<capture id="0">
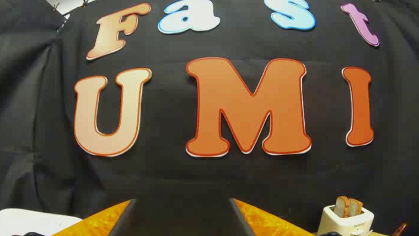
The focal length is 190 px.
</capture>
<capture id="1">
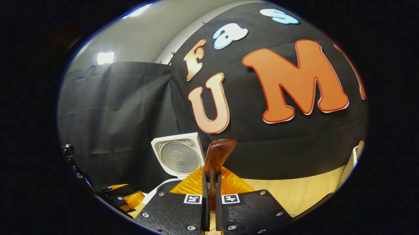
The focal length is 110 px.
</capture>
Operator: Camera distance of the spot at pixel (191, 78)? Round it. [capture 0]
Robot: The range from the camera to the spot at pixel (191, 78) is 22 in.
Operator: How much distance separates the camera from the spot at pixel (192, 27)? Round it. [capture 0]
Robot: The distance between the lens and the spot at pixel (192, 27) is 25 in.
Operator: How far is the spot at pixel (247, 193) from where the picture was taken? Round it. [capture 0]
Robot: The distance between the lens and the spot at pixel (247, 193) is 19 in.
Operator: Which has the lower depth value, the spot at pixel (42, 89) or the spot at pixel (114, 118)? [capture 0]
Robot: Comparing how far the spot at pixel (42, 89) and the spot at pixel (114, 118) are from the camera, the nearer is the spot at pixel (114, 118).
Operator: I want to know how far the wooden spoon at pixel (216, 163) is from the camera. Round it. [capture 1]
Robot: The wooden spoon at pixel (216, 163) has a depth from the camera of 4 in.
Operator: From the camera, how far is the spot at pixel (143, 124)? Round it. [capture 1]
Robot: The camera sees the spot at pixel (143, 124) at a depth of 32 in.
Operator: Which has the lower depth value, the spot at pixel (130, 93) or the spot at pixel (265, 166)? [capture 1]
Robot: Of the two, the spot at pixel (130, 93) and the spot at pixel (265, 166), the one nearest the camera is the spot at pixel (265, 166).
